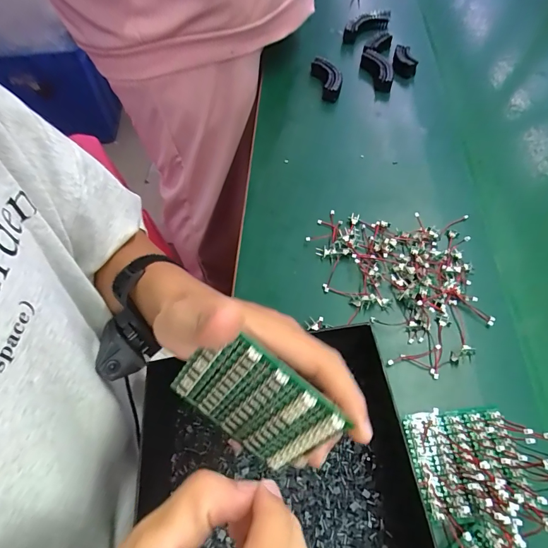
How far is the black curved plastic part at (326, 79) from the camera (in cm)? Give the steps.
Opposite edges: (316, 57), (336, 101)
Physical span ≈ 7.8 cm
Span in pixels = √((336 − 316)² + (101 − 57)²) = 48 px
Focal length ≈ 380 px
Distance from the camera = focal length × physical span ÷ span in pixels = 380 × 7.8 ÷ 48 = 61.8 cm
